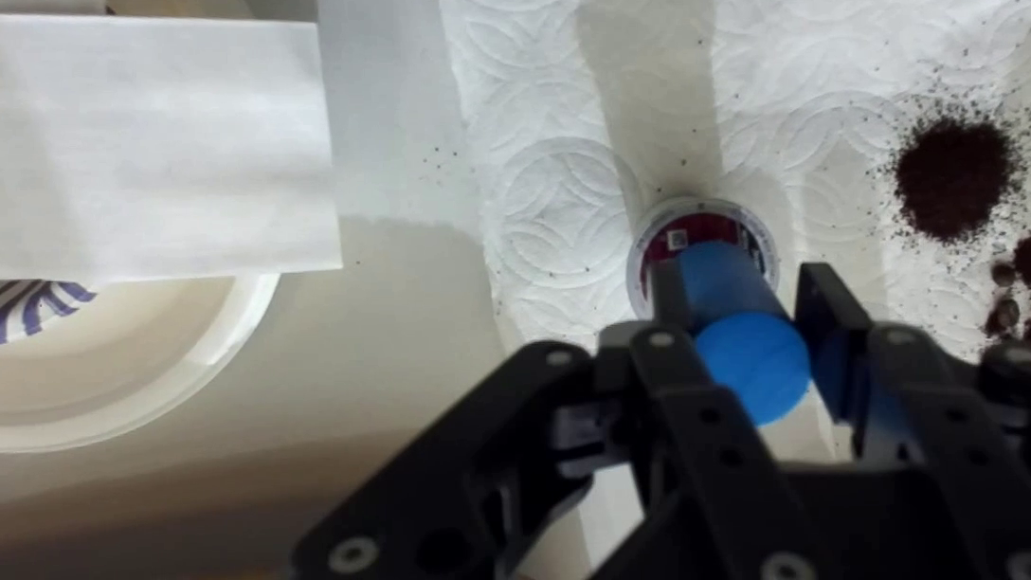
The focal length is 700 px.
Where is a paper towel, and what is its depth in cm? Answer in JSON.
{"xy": [166, 166], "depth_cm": 21.5}
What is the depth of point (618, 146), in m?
0.256
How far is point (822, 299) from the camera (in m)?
0.149
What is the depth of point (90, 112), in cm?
20.7
